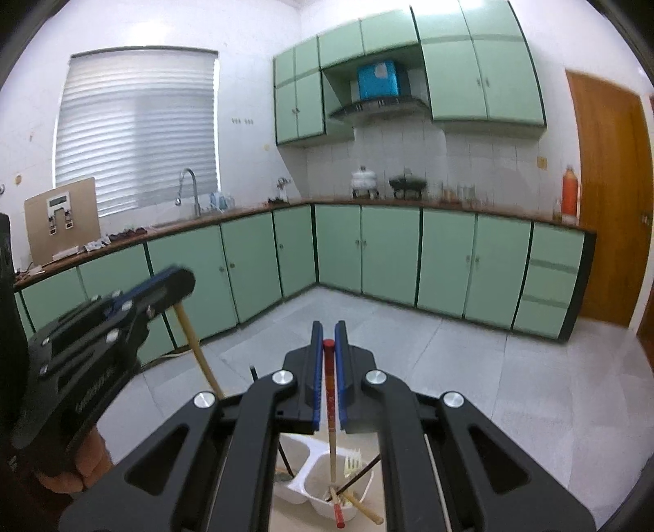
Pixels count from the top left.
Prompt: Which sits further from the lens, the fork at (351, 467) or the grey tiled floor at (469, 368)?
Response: The grey tiled floor

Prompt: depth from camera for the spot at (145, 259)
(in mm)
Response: Approximately 1100 mm

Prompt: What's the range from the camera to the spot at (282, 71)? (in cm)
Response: Approximately 189 cm

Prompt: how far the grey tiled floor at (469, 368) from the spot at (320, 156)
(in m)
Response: Approximately 2.36 m

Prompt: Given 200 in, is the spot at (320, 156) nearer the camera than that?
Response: Yes

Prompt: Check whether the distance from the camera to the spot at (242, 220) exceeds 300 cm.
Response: No

